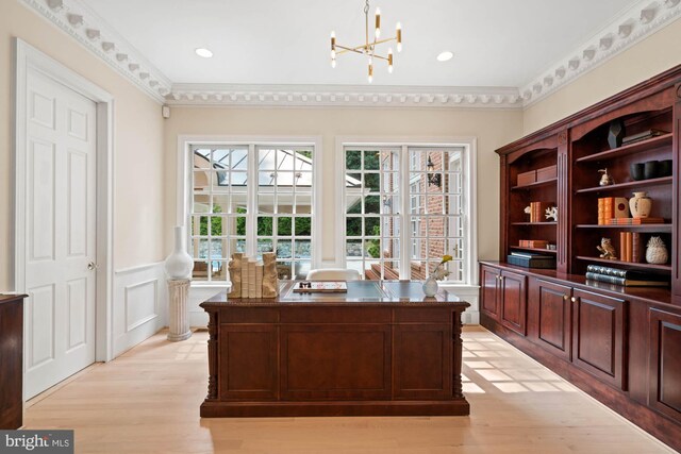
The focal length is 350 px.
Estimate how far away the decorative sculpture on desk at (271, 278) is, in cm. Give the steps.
Opposite edges: (270, 252), (270, 298)
Real size ≈ 34.0 cm
Size in pixels = 298 − 252 = 46 px
Depth = focal length × real size ÷ size in pixels = 350 × 34.0 ÷ 46 = 258.7 cm
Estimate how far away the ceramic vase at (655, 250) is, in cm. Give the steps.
Opposite edges: (657, 236), (657, 264)
Real size ≈ 22.0 cm
Size in pixels = 264 − 236 = 28 px
Depth = focal length × real size ÷ size in pixels = 350 × 22.0 ÷ 28 = 275.0 cm
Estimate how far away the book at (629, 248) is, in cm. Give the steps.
Opposite edges: (629, 231), (629, 262)
Real size ≈ 25.1 cm
Size in pixels = 262 − 231 = 31 px
Depth = focal length × real size ÷ size in pixels = 350 × 25.1 ÷ 31 = 283.4 cm
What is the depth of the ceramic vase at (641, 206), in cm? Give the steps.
Opposite edges: (640, 191), (640, 218)
Real size ≈ 21.6 cm
Size in pixels = 218 − 191 = 27 px
Depth = focal length × real size ÷ size in pixels = 350 × 21.6 ÷ 27 = 280.0 cm
